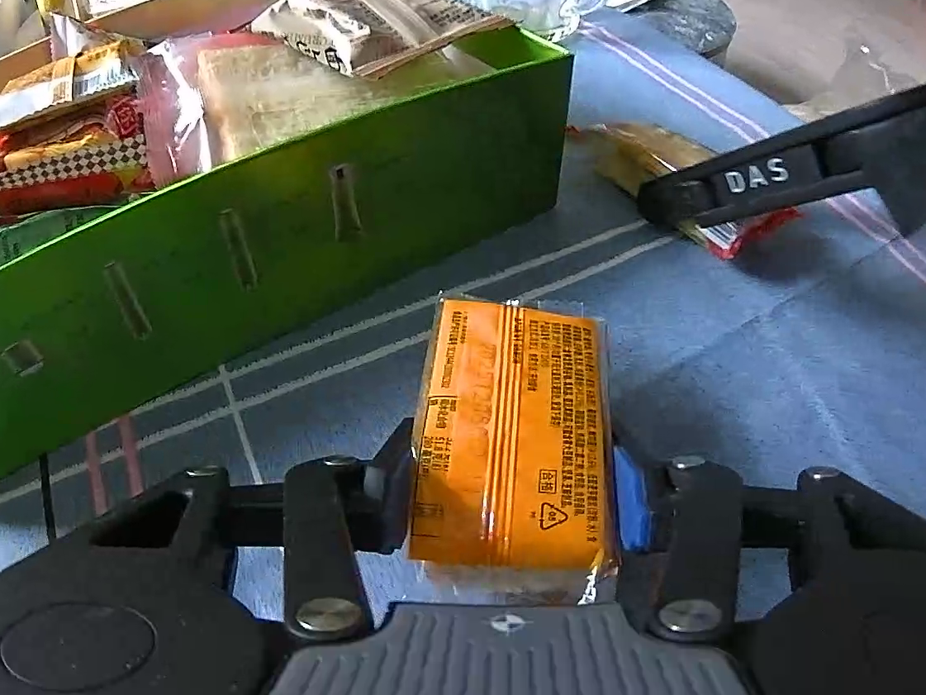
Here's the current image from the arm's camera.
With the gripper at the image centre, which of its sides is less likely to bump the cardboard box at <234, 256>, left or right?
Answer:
right
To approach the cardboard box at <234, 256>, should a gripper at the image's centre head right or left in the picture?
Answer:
left
